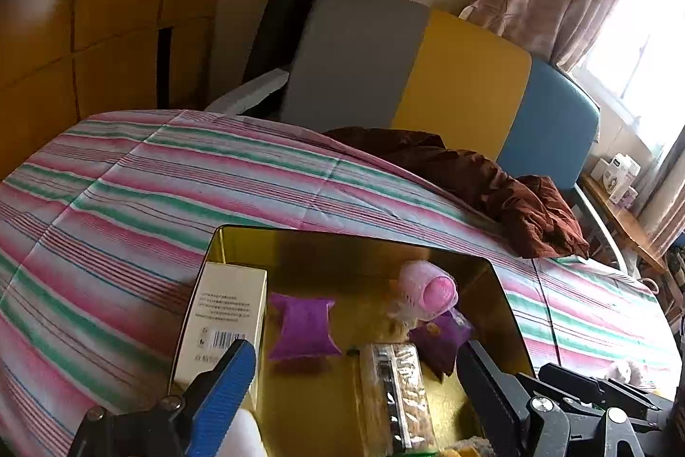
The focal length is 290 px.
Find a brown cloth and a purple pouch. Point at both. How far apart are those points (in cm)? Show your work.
Brown cloth: pixel (530, 208), depth ≈ 42.0 cm
Purple pouch: pixel (304, 335), depth ≈ 21.5 cm
Offset across the image ≈ 35.9 cm
Depth offset = 42.0 - 21.5 = 20.5 cm
Distance = √(offset across the image² + depth offset²) = √(35.9² + 20.5²) = 41.3 cm
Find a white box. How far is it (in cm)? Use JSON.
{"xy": [227, 305], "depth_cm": 18.9}
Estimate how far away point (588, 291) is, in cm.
43.5
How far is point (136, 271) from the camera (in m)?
0.238
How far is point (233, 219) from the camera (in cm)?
31.6
